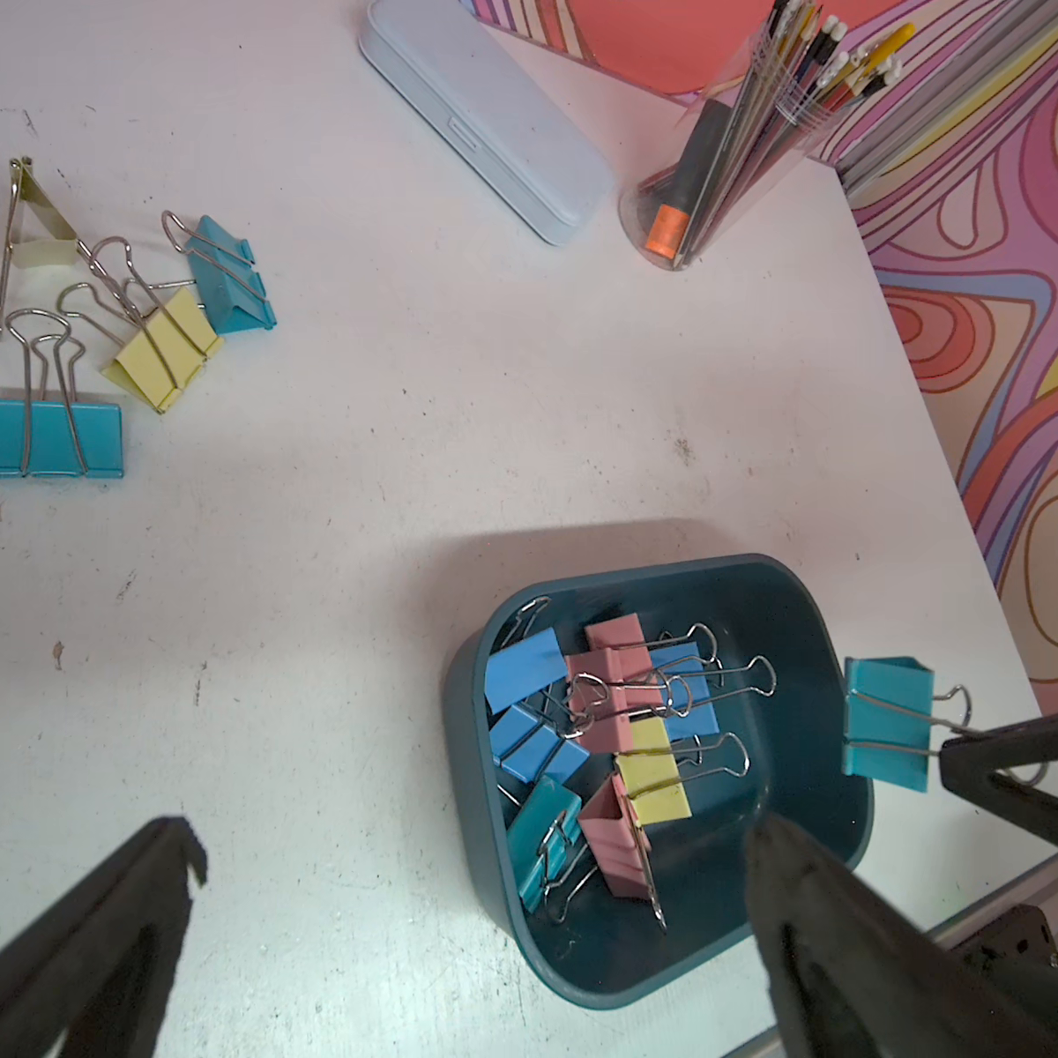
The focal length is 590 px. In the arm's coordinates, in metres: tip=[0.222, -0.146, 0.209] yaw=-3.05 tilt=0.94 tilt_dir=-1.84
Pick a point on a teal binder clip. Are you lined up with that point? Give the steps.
Teal binder clip: pixel (224, 262)
Spot straight below the gripper: (269, 808)
Offset right in the image ≈ -0.057 m
Offset up in the image ≈ 0.247 m
Image right, in the arm's axes = (cos(yaw), sin(yaw)) = (cos(-3.05), sin(-3.05)) = (-0.996, -0.091)
Image up, in the arm's axes = (-sin(yaw), cos(yaw)) = (0.091, -0.996)
Move = offset right * image right + offset up * image up = -0.057 * (-0.996, -0.091) + 0.247 * (0.091, -0.996) = (0.079, -0.241) m
Target = tip + move = (0.222, -0.146) + (0.079, -0.241) = (0.301, -0.387) m
Length of the move = sqrt(0.079^2 + (-0.241)^2) = 0.254 m
Lined up (within 0.02 m)? 0.254 >= 0.02, so no
